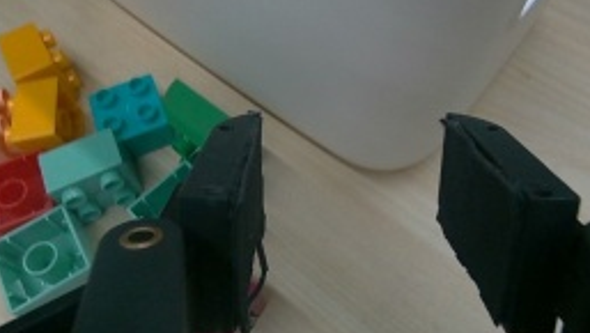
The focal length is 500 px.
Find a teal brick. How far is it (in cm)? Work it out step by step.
Pixel: (92, 182)
Opposite edges: (48, 194), (131, 162)
Size in the image = √((131 - 48)² + (194 - 162)²) = 89 px
Real size ≈ 3.4 cm
Depth = focal length · real size / size in the image = 500 · 3.4 / 89 = 19.1 cm
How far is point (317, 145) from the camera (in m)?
0.242
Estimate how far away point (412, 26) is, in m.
0.136
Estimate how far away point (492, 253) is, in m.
0.078
